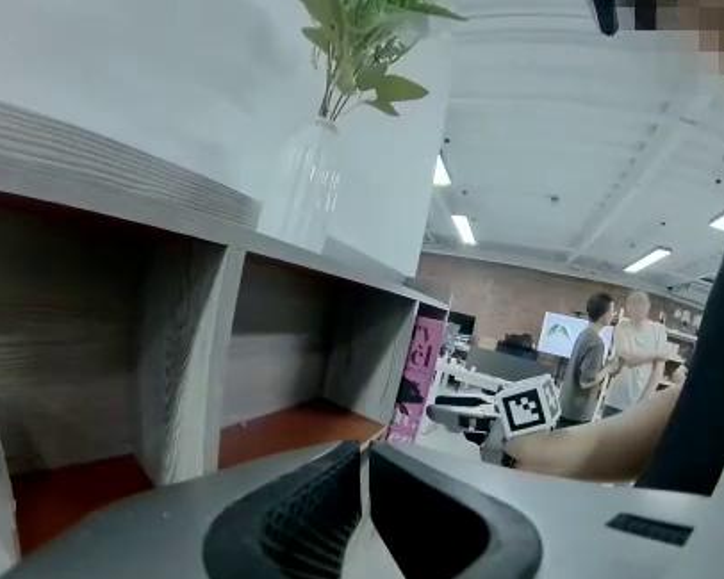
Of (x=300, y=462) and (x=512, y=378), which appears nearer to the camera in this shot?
(x=300, y=462)

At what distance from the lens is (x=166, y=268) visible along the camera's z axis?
15.8cm

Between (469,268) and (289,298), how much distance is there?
4474mm

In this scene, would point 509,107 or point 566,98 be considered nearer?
point 566,98

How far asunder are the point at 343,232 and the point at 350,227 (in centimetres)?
2.1

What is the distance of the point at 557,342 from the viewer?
140.86 inches

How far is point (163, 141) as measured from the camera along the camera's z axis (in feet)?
0.60

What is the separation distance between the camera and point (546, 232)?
3.53 meters

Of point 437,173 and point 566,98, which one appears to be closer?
point 566,98

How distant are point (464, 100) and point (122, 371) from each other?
227.4cm

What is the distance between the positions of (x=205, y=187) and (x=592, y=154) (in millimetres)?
2824

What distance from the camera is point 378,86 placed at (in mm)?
206

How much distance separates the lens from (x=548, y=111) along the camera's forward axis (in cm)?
157.5

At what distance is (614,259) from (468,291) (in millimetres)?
2484

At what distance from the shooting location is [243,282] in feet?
0.93

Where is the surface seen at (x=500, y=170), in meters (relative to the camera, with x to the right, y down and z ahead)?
(1.427, -1.267, 2.535)

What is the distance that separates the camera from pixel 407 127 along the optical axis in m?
0.56

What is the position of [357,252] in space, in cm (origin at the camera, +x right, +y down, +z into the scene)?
(-0.8, -6.3, 45.3)

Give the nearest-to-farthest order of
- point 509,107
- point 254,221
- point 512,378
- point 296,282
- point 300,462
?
point 300,462 → point 254,221 → point 296,282 → point 509,107 → point 512,378

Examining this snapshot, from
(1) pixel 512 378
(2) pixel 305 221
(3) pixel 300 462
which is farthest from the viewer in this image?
(1) pixel 512 378

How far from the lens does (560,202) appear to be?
8.779 feet

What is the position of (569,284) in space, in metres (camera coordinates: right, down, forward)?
(3.315, -0.138, 3.689)

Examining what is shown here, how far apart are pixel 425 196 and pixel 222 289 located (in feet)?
2.29
